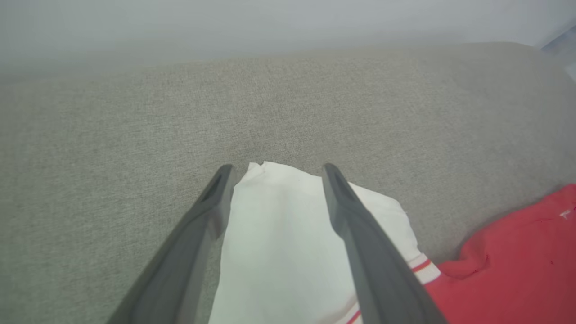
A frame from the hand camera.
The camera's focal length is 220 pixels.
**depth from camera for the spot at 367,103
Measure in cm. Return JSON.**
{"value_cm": 24.5}

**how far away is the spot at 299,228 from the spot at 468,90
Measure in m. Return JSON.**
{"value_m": 0.299}

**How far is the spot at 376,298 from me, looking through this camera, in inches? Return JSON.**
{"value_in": 2.1}

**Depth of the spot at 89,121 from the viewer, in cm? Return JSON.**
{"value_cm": 18.7}

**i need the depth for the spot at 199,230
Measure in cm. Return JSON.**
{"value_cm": 7.2}

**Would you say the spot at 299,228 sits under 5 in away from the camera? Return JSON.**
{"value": false}

